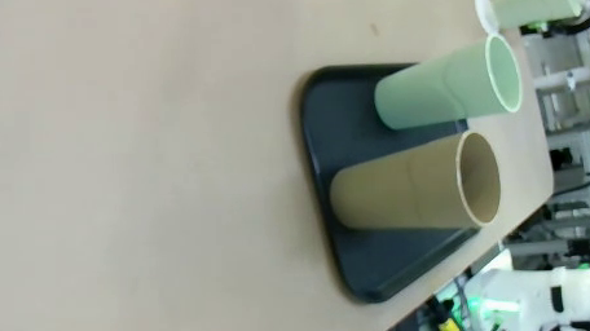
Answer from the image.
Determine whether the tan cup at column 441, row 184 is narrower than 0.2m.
yes

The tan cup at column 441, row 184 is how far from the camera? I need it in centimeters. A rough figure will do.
38cm

